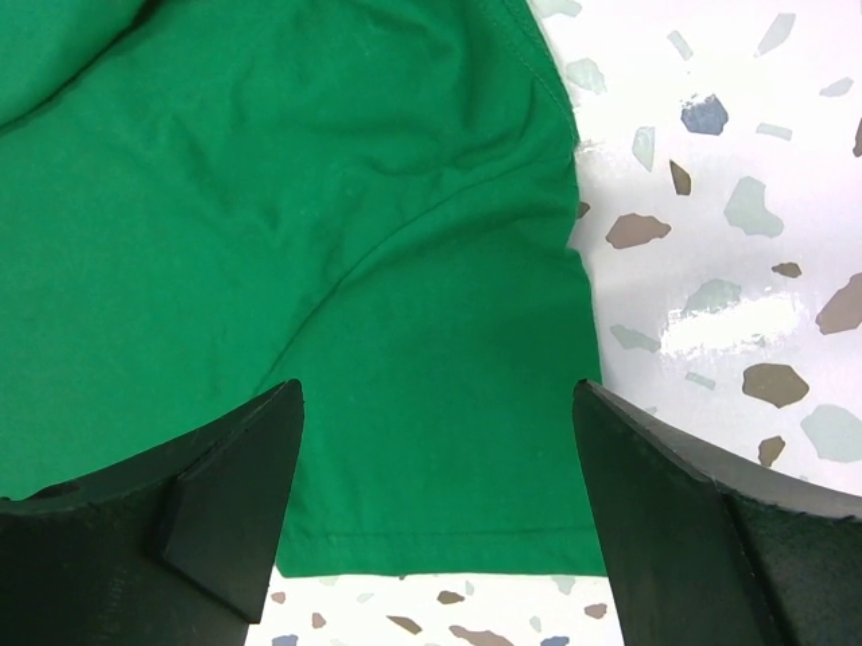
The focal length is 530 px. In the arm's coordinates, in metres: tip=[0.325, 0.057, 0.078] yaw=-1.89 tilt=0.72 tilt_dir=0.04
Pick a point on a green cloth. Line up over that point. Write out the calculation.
Green cloth: at (274, 191)
Going straight down, the gripper lands at: (487, 343)
Offset right in the picture ≈ -0.089 m
Offset up in the picture ≈ 0.059 m
Picture right, in the arm's axes = (cos(yaw), sin(yaw)) = (cos(-1.89), sin(-1.89)) = (-0.314, -0.949)
Picture up, in the arm's axes = (-sin(yaw), cos(yaw)) = (0.949, -0.314)
Move = offset right · picture right + offset up · picture up = -0.089 · (-0.314, -0.949) + 0.059 · (0.949, -0.314) = (0.084, 0.066) m
Goal = tip + move = (0.325, 0.057) + (0.084, 0.066) = (0.409, 0.123) m
Distance to move = √(0.084² + 0.066²) = 0.107 m
Lined up to begin with (within 0.02 m)? 0.107 ≥ 0.02, so no
